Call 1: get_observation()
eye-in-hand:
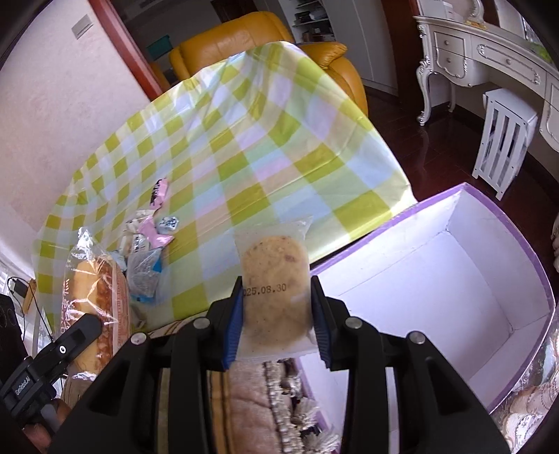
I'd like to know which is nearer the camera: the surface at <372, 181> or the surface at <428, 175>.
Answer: surface at <372, 181>
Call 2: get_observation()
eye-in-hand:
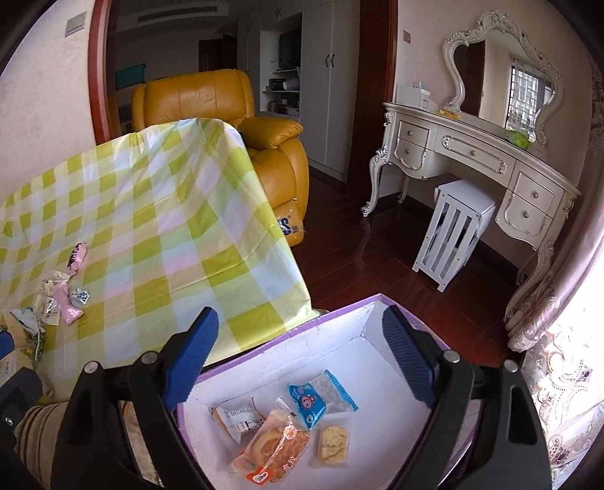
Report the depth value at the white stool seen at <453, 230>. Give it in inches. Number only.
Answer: 35.0
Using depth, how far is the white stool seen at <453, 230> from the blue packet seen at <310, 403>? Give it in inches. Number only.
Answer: 38.2
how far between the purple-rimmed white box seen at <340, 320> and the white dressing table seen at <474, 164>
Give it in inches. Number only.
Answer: 42.2
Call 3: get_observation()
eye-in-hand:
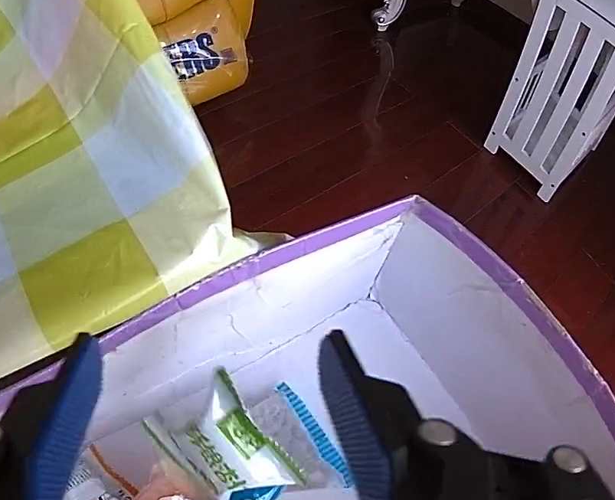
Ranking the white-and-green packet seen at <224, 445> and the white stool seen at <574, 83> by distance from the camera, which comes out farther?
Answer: white stool
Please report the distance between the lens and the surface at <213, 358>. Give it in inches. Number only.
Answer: 11.2
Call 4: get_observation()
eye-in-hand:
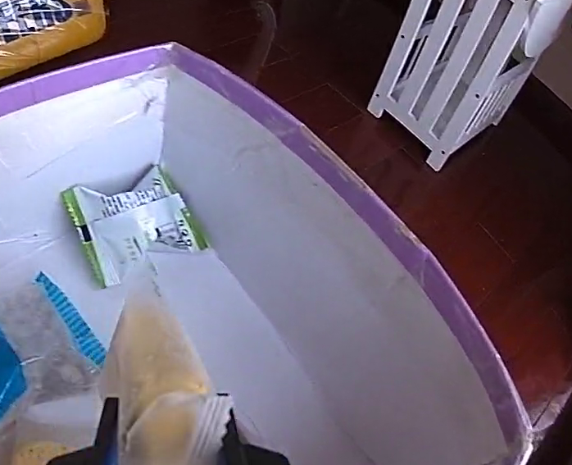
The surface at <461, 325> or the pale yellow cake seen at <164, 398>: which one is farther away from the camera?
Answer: surface at <461, 325>
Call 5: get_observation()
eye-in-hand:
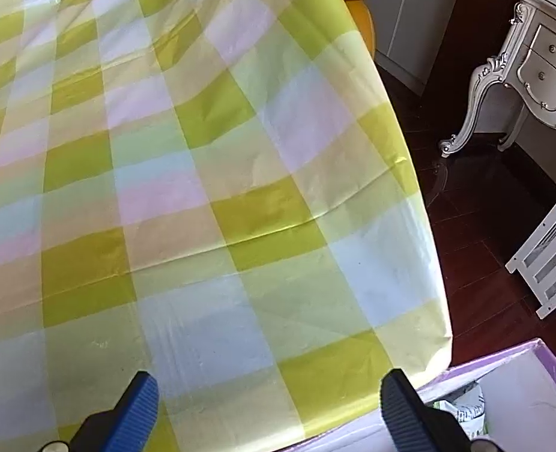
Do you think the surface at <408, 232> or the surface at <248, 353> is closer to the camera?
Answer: surface at <248, 353>
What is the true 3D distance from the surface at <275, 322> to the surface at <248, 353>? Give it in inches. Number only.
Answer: 0.9
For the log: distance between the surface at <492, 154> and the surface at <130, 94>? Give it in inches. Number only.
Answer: 67.4
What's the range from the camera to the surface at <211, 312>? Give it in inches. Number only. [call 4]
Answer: 11.1
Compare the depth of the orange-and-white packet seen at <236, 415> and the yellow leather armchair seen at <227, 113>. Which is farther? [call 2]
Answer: yellow leather armchair
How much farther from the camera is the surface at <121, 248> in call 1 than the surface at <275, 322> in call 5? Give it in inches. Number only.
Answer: 5.5
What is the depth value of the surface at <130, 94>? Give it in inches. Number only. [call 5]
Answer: 11.9
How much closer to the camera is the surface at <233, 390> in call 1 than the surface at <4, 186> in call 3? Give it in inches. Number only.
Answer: 3.1
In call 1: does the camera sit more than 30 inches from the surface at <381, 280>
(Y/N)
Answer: N
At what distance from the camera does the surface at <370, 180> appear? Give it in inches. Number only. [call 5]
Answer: 8.4
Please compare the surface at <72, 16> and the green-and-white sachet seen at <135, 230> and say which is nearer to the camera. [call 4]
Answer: green-and-white sachet seen at <135, 230>
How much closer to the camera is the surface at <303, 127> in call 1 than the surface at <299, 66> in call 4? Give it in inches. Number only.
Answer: 36.2
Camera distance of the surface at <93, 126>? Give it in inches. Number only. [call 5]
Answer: 11.0
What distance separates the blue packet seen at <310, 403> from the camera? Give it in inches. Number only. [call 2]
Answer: 10.0
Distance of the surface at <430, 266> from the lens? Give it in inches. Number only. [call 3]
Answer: 11.2
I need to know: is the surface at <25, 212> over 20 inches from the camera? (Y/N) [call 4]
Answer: N
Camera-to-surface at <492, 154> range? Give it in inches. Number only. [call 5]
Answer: 60.9
